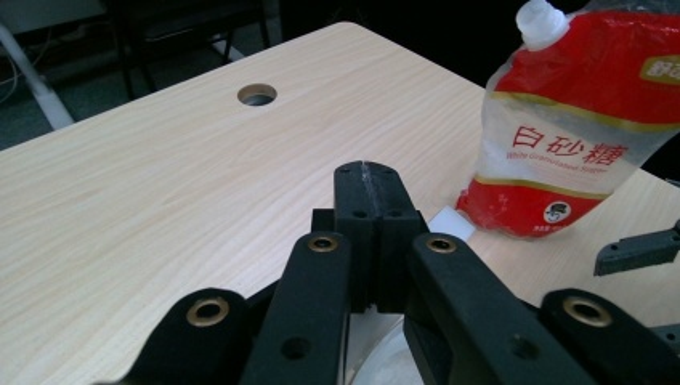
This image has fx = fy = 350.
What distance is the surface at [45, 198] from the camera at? 317 millimeters
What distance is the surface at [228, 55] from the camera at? 1560 millimeters
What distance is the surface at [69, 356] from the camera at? 235 millimeters
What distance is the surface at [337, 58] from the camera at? 513 millimeters
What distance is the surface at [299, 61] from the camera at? 499 millimeters
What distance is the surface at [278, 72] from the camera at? 477 millimeters
